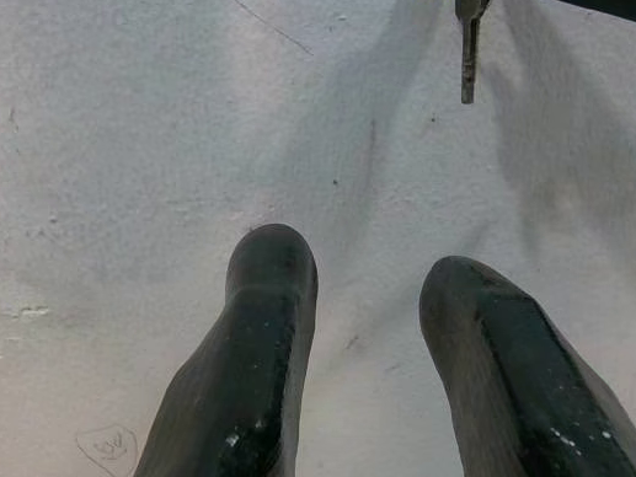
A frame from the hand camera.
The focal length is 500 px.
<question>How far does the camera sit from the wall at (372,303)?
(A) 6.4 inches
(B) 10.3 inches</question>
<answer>B</answer>
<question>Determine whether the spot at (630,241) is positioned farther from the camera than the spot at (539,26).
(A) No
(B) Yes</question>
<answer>B</answer>
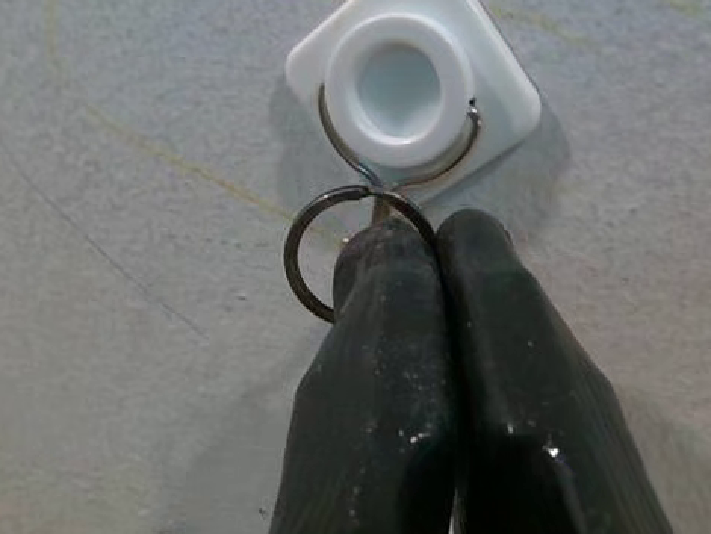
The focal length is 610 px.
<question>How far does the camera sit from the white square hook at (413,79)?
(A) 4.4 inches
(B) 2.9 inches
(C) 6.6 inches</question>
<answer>A</answer>
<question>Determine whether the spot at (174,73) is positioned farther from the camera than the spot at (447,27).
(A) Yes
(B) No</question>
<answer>A</answer>
